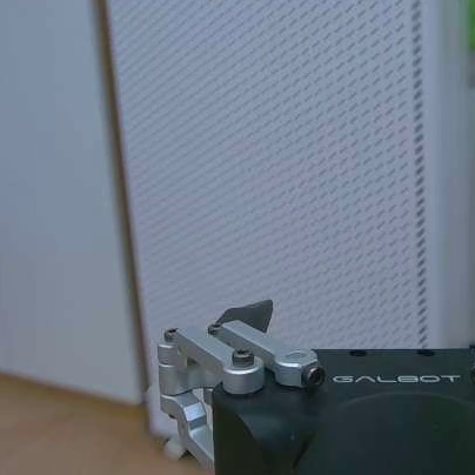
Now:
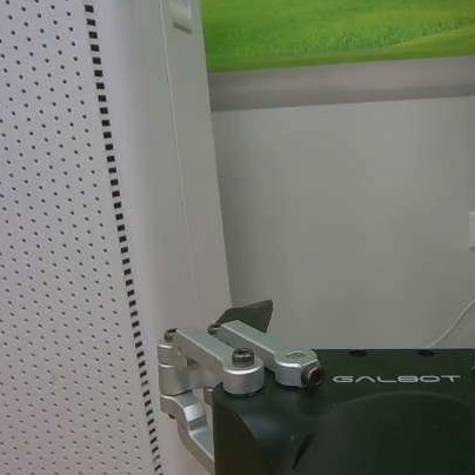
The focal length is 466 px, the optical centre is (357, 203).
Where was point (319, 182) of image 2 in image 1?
out of view
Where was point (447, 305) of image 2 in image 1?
out of view
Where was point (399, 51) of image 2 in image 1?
out of view
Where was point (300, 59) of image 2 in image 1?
out of view
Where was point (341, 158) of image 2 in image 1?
out of view
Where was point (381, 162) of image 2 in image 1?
out of view
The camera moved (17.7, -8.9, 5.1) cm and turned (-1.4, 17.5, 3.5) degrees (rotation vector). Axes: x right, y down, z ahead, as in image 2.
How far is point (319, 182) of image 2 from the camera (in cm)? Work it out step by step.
Same point in image 1: out of view, so can't triangulate
Estimated depth: about 105.8 cm
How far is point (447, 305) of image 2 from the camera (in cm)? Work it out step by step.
Same point in image 1: out of view, so can't triangulate
Estimated depth: about 109.5 cm
